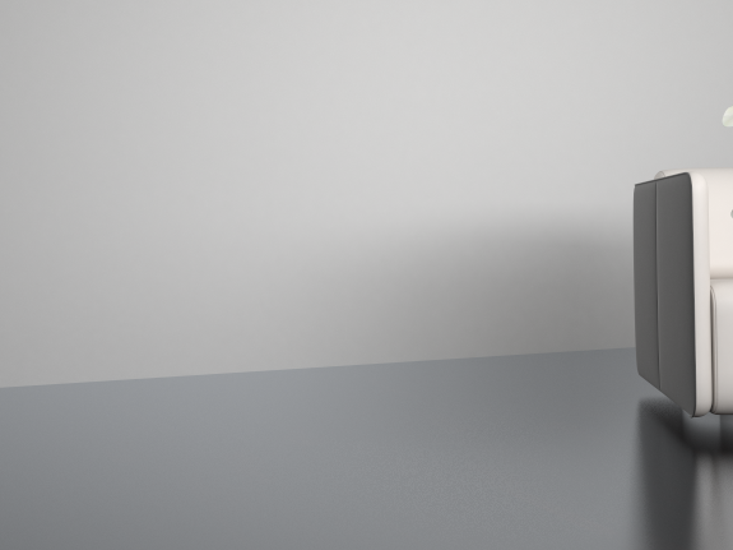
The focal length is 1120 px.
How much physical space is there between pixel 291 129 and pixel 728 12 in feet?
7.09

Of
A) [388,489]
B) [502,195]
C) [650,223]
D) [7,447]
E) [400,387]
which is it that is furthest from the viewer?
[502,195]

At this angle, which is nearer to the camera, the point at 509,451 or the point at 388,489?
the point at 388,489

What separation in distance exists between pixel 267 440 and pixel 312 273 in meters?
1.53

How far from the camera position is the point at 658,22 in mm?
4843

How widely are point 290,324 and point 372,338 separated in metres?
0.34

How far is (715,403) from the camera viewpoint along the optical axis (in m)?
2.74

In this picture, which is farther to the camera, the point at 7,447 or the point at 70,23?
the point at 70,23

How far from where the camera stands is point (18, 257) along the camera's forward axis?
3.97 metres

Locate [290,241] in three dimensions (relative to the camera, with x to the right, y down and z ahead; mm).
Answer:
(-288, -128, 4300)

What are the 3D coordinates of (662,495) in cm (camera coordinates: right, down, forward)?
(58, 43, 219)

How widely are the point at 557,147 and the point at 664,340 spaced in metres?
1.78

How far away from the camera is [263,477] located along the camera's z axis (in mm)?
2444

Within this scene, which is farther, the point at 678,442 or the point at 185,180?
the point at 185,180

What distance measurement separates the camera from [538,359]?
448cm

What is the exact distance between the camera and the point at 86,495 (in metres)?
2.33

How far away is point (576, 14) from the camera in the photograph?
4700mm

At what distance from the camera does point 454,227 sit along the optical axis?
4533mm

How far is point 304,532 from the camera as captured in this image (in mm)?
2000

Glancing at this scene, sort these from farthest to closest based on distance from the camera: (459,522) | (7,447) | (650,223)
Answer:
1. (650,223)
2. (7,447)
3. (459,522)

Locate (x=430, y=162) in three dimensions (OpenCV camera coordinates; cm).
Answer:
(26, -45, 449)

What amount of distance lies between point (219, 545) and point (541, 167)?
303 centimetres

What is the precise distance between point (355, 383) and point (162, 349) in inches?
29.6
